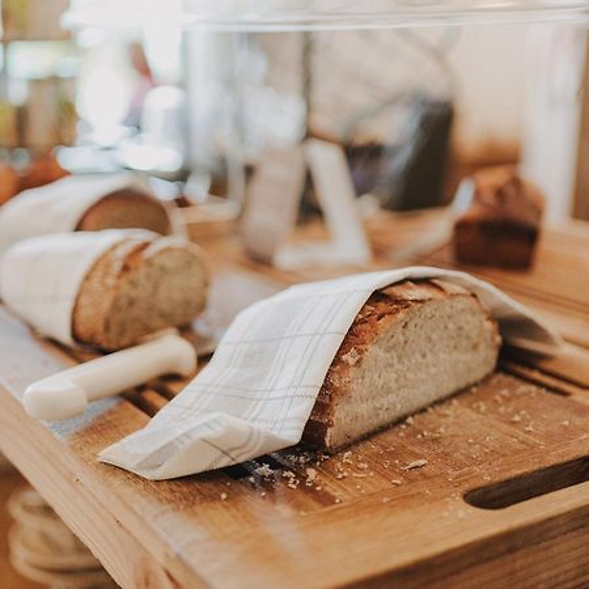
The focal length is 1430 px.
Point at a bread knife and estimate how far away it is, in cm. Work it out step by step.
Location: (114, 374)
Edges: (24, 407), (214, 339)
Size in pixels = sqrt((214 - 24)^2 + (407 - 339)^2) = 202 px
Actual size ≈ 16.3 cm
Depth = focal length * actual size / size in pixels = 1430 * 16.3 / 202 = 115.4 cm
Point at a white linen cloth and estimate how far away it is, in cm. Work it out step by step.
Location: (280, 373)
Edges: (104, 460), (484, 283)
Size in pixels = sqrt((484 - 104)^2 + (460 - 283)^2) = 419 px
Actual size ≈ 31.7 cm
Depth = focal length * actual size / size in pixels = 1430 * 31.7 / 419 = 108.2 cm
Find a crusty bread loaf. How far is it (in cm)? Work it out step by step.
Location: (402, 359)
Edges: (303, 435), (478, 301)
Size in pixels = sqrt((478 - 303)^2 + (435 - 301)^2) = 220 px
Actual size ≈ 17.2 cm
Depth = focal length * actual size / size in pixels = 1430 * 17.2 / 220 = 111.8 cm
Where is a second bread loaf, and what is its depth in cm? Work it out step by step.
Location: (139, 291)
Edges: (72, 327), (202, 258)
Size in pixels = sqrt((202 - 72)^2 + (327 - 258)^2) = 147 px
Actual size ≈ 13.4 cm
Depth = focal length * actual size / size in pixels = 1430 * 13.4 / 147 = 130.4 cm
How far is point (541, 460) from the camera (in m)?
1.050
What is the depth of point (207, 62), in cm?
213.6
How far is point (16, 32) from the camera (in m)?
1.744
